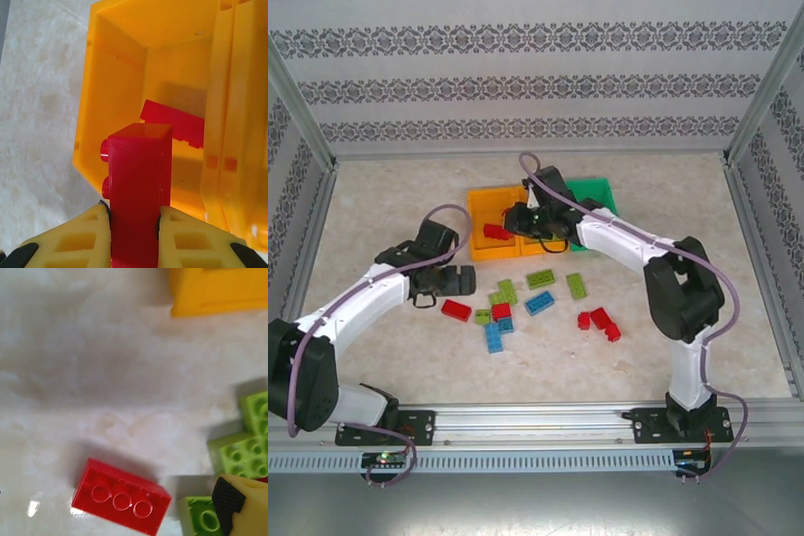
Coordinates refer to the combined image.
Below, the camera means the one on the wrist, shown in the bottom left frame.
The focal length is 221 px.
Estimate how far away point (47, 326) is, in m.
0.166
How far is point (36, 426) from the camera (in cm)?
16.9
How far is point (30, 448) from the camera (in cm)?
16.9
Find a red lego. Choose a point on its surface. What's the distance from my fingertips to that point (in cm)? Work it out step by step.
Where the fingertips would meet: at (104, 483), depth ≈ 9.4 cm
Red lego: at (121, 497), depth ≈ 15.4 cm
Ahead = object depth - fingertip depth = 15.4 - 9.4 = 6.0 cm
Right of the fingertips ≈ 1.2 cm
Down from the fingertips ≈ 3.1 cm
Straight-line distance = √(ahead² + right² + down²) = √(6.0² + 1.2² + 3.1²) = 6.9 cm
